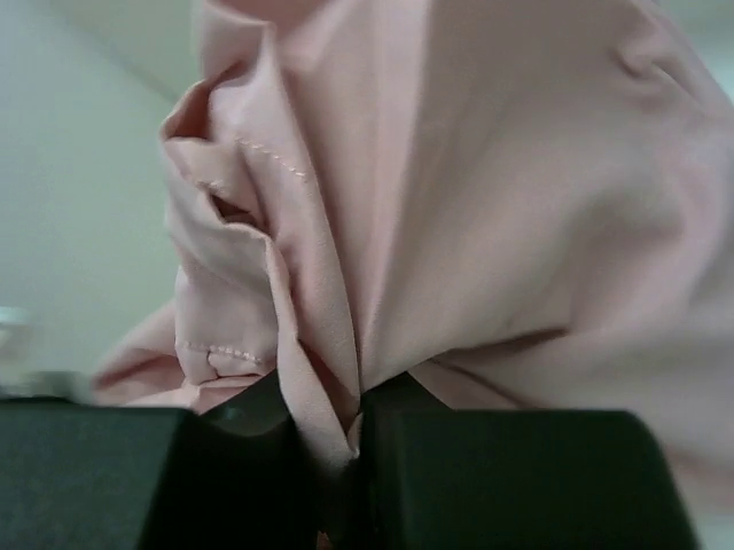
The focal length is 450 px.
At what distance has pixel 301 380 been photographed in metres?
0.082

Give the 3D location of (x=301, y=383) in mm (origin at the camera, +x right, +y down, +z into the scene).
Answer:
(-12, 19, 82)

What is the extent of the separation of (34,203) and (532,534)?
744mm

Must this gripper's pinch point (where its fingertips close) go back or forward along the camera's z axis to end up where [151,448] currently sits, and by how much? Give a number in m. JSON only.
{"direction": "back", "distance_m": 0.115}

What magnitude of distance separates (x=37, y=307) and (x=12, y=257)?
7.4cm

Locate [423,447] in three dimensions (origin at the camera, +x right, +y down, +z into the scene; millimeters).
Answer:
(4, 13, 35)

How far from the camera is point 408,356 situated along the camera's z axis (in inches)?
4.00

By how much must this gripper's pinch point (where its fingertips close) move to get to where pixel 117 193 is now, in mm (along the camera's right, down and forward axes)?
(-376, -153, 533)

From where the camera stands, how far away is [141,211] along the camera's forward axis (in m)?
0.714

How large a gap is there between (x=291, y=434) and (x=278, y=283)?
0.031 meters

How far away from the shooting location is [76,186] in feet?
2.095

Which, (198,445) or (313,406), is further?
(313,406)

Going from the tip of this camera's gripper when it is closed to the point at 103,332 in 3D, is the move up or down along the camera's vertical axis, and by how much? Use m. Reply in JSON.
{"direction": "down", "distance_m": 0.061}

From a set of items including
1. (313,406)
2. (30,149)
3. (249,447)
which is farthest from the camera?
(30,149)

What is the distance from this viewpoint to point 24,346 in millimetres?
602

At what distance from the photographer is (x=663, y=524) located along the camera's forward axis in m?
0.029

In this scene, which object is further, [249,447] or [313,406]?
[313,406]

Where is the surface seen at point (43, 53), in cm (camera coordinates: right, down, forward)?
(-43.5, -30.7, 59.6)

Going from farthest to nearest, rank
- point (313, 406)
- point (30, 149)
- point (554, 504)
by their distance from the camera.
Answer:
point (30, 149) → point (313, 406) → point (554, 504)

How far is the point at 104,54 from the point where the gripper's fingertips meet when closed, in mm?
725

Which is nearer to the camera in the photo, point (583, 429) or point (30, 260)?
point (583, 429)

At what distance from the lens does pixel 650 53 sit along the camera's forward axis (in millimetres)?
203

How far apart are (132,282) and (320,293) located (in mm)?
716

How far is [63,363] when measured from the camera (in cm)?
64.0

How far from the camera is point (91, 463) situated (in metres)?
0.031

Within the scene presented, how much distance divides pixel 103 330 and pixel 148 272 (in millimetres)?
112

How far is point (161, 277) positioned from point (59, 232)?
163mm
